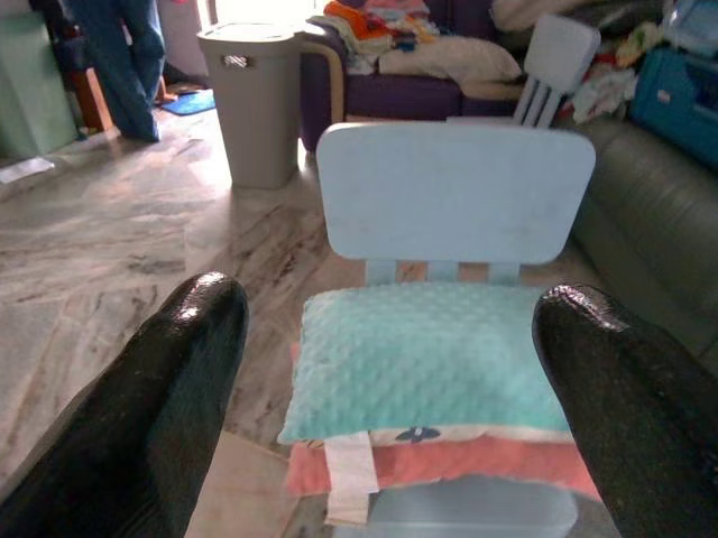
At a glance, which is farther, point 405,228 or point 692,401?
point 405,228

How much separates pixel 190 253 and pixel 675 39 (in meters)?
1.440

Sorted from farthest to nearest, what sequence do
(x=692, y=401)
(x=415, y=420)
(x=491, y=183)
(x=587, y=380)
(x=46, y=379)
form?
(x=46, y=379) → (x=491, y=183) → (x=415, y=420) → (x=587, y=380) → (x=692, y=401)

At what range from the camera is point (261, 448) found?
3.031ft

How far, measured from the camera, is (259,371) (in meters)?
1.075

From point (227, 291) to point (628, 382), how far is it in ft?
0.242

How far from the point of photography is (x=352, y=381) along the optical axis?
19.68 inches

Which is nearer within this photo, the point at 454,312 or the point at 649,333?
the point at 649,333

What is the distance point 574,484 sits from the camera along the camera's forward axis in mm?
553

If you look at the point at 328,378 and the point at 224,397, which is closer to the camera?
the point at 224,397

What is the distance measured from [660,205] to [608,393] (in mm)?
1146

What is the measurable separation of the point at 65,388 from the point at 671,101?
1.576 m

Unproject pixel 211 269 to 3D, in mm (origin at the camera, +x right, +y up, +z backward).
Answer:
(-459, 8, -1372)

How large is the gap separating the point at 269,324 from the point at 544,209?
787mm

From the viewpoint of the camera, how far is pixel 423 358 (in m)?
0.516

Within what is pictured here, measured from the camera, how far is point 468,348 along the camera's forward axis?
52.6 centimetres

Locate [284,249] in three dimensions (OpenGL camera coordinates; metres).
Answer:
(-0.253, 0.073, -1.461)

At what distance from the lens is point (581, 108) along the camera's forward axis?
1.377 meters

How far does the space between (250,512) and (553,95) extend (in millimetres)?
1448

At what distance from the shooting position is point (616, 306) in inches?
3.29

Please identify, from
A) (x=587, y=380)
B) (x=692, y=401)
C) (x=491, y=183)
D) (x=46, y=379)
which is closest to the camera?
(x=692, y=401)

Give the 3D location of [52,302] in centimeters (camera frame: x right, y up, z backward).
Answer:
(-85.5, -8.1, -123.7)

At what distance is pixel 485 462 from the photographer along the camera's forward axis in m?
0.529
